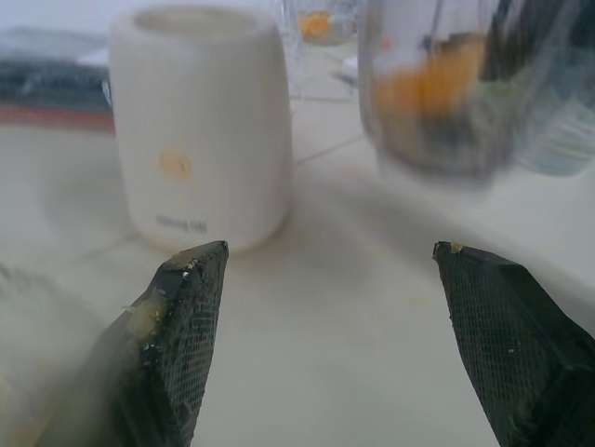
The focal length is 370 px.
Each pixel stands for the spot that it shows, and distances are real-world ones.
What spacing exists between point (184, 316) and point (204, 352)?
16 millimetres

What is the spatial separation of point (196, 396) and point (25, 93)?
1.509 feet

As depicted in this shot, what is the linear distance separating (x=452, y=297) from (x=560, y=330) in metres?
0.032

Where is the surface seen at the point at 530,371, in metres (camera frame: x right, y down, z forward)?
(0.040, 0.025, 0.062)

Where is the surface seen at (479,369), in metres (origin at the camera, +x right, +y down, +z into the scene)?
(0.040, 0.031, 0.078)

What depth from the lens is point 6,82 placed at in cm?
38.7

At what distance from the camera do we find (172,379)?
0.061 m

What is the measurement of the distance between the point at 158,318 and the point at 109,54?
216 mm

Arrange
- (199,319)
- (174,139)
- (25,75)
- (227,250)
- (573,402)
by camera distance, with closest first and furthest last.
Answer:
(573,402) < (199,319) < (227,250) < (174,139) < (25,75)

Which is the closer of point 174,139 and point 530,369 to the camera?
point 530,369

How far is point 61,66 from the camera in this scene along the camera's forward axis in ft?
1.268

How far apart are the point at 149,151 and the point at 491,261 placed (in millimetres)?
211

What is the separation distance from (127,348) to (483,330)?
0.069m

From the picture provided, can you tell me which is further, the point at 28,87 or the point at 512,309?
the point at 28,87

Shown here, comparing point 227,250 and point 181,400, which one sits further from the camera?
point 227,250

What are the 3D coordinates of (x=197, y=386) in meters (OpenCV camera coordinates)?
(-0.020, 0.033, 0.074)

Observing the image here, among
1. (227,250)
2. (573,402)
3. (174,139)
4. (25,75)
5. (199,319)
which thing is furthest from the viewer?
(25,75)

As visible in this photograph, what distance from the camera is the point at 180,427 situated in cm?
6.5

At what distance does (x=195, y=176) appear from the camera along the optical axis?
0.777 ft

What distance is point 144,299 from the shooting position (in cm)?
6.6

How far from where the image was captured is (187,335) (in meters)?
0.068

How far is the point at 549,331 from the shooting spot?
0.060 meters

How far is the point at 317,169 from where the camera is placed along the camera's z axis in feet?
1.252
